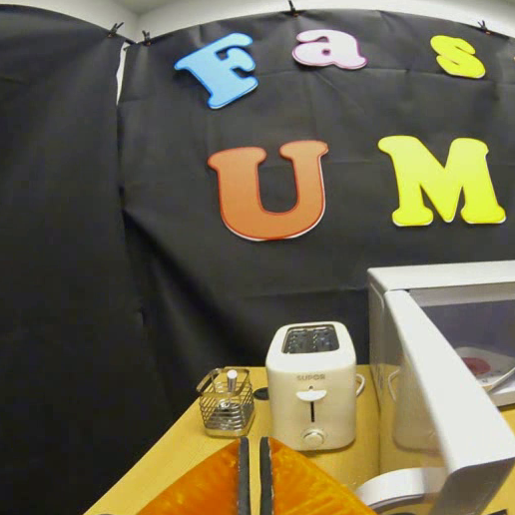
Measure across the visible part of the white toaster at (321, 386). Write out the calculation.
Real span: about 10.8 cm
Opposite edges: (268, 390), (356, 384)
Span in pixels = sqrt((356 - 268)^2 + (390 - 384)^2) = 88 px
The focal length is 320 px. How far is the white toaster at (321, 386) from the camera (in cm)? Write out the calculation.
Distance = focal length * real span / span in pixels = 320 * 10.8 / 88 = 39.3 cm
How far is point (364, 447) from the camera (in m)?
0.383
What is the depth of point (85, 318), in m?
0.647
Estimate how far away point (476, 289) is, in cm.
33.7
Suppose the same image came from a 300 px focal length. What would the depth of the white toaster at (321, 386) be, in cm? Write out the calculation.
Distance = focal length * real span / span in pixels = 300 * 10.8 / 88 = 36.8 cm
